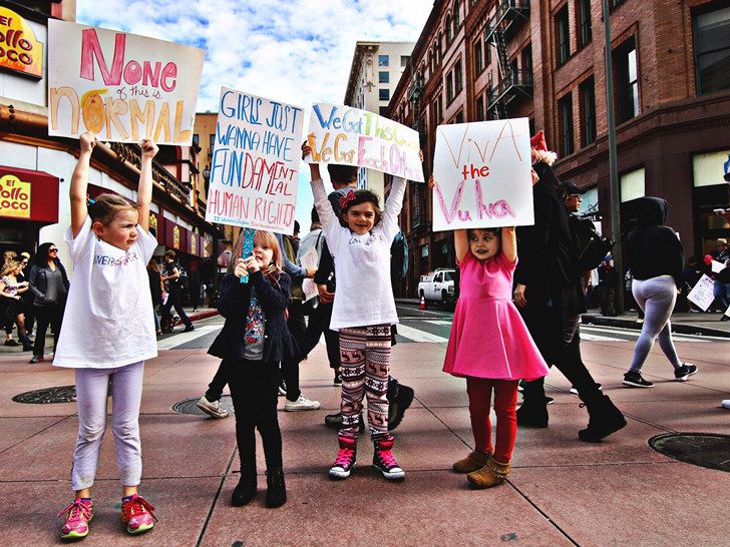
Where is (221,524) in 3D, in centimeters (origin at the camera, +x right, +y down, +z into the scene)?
(-65, 113, 236)

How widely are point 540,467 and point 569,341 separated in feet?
3.51

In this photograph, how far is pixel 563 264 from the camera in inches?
154

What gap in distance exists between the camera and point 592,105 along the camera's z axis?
2292cm

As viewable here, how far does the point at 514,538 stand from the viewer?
2.28 metres

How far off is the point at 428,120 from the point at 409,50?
125 feet

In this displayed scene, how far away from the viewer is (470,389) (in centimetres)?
303

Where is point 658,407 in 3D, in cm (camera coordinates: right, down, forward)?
(242, 111, 463)

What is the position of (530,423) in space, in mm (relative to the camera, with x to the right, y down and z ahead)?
(1234, 1123, 4111)

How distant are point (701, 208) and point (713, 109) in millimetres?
3064

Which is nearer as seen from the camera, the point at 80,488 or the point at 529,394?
the point at 80,488

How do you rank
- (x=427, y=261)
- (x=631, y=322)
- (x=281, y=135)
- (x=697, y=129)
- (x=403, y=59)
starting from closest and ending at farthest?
(x=281, y=135) < (x=631, y=322) < (x=697, y=129) < (x=427, y=261) < (x=403, y=59)

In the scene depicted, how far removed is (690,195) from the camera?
1773 cm

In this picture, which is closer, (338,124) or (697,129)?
(338,124)

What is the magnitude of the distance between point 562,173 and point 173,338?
19081 millimetres

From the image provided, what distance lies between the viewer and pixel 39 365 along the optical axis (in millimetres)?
7405

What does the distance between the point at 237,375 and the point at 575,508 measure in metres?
1.74

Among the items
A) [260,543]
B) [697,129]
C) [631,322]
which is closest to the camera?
[260,543]

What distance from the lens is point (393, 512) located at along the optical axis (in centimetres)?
252

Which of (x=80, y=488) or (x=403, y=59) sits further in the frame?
(x=403, y=59)

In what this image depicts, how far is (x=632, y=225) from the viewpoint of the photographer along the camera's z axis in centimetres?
672

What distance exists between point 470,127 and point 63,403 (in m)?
4.31

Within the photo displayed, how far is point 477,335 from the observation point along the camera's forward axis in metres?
3.04
